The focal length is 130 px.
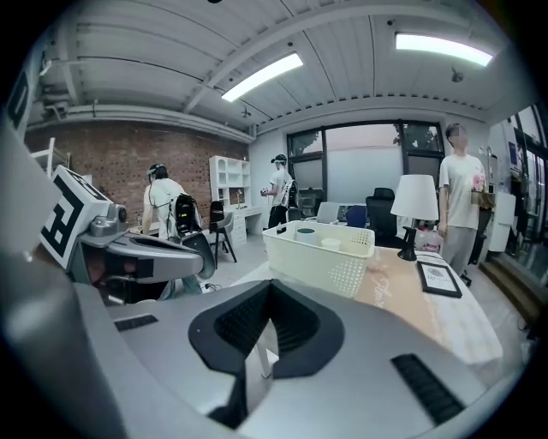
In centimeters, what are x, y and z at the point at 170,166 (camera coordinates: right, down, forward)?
(-188.6, -93.9, 192.5)

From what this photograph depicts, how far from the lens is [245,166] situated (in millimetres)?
3133

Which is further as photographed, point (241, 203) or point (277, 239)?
point (241, 203)

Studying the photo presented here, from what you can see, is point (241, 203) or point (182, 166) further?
point (241, 203)

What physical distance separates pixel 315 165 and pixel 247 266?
2.578 m

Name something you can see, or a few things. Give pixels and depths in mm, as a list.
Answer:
- basket (342, 259): 289 mm

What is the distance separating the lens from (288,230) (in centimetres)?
60.9

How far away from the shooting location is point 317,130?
2630 millimetres

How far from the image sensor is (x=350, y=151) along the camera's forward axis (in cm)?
233.1

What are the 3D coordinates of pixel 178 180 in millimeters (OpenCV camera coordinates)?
(-1798, -708, 2085)

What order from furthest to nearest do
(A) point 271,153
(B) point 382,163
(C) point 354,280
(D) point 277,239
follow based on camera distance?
(A) point 271,153 > (B) point 382,163 > (D) point 277,239 > (C) point 354,280

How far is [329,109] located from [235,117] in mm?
2074

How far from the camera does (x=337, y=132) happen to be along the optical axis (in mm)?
2386

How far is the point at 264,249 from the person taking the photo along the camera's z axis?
245.6 centimetres

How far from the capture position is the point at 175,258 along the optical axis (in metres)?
0.113

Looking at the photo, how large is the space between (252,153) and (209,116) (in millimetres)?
1455

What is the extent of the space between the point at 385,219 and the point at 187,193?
11.124 ft

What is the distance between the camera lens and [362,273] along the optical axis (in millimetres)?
266
